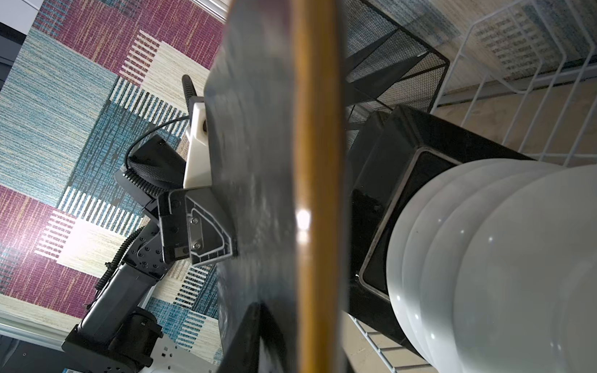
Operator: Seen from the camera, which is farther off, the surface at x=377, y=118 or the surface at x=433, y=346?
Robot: The surface at x=377, y=118.
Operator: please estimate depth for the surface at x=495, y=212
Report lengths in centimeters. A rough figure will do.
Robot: About 18 centimeters.
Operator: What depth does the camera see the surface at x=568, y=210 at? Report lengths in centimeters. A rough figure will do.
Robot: About 16 centimeters.
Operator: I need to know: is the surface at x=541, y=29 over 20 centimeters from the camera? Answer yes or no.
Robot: Yes.
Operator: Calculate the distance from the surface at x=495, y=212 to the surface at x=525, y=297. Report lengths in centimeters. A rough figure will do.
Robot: About 5 centimeters.
